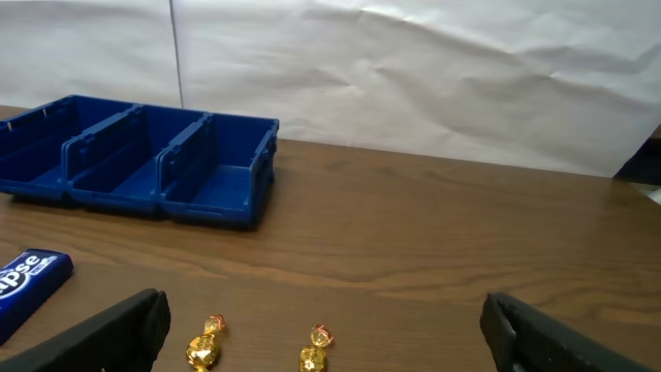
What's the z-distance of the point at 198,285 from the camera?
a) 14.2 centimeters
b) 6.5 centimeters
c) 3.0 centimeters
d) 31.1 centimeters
d
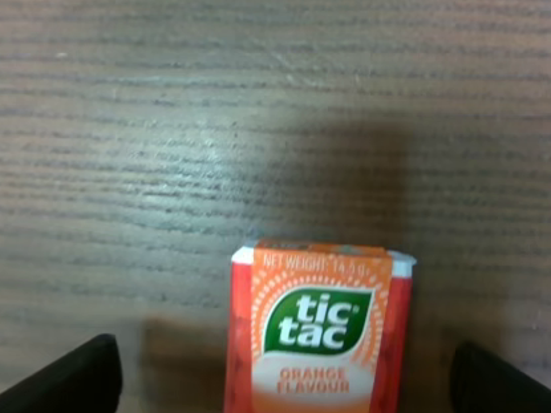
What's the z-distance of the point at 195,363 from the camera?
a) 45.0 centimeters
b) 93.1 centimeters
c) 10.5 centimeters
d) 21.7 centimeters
c
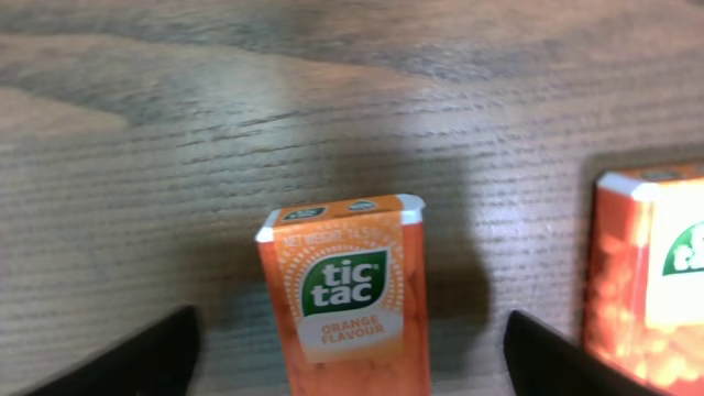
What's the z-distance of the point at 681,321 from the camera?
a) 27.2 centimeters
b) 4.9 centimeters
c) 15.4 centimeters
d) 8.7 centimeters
d
